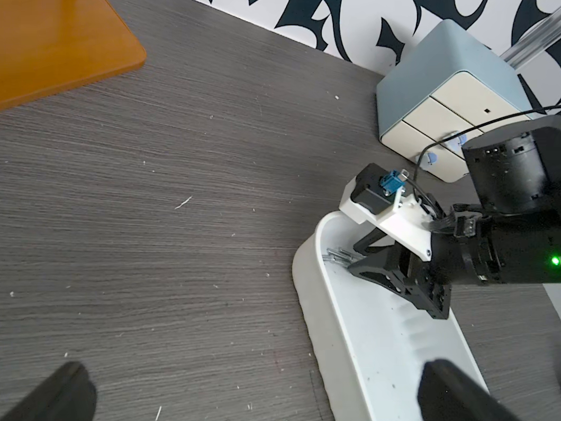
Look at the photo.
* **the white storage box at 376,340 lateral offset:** Right by 14.5cm.
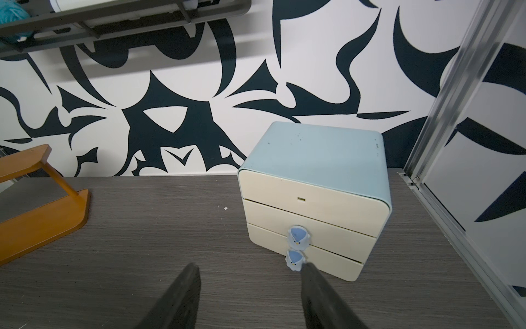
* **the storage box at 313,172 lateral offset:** Right by 6.8cm.
